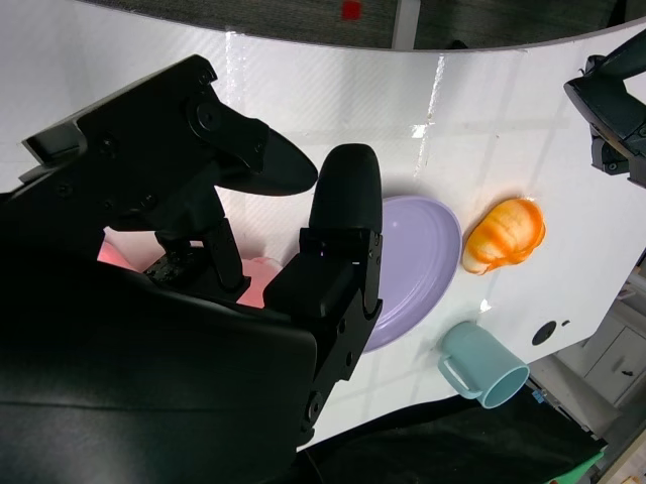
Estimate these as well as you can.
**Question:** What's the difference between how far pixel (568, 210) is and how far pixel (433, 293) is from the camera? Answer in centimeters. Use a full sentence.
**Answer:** The camera's distance to pixel (568, 210) is greater than its distance to pixel (433, 293) by 8 cm.

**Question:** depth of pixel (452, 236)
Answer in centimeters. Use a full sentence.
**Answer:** From the viewpoint of this photo, pixel (452, 236) is 42 cm away.

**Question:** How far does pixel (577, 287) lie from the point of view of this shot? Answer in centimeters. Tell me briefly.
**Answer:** The distance from the camera to pixel (577, 287) is 68 cm.

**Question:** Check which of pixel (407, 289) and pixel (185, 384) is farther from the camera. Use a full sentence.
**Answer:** Comparing pixel (185, 384) and pixel (407, 289), the more distant object is pixel (407, 289).

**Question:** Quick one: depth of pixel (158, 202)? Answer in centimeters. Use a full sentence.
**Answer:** The distance between the camera and pixel (158, 202) comes out to 8 cm.

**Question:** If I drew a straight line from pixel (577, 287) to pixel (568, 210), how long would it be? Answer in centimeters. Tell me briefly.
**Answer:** The distance from pixel (577, 287) to pixel (568, 210) is 21 cm.

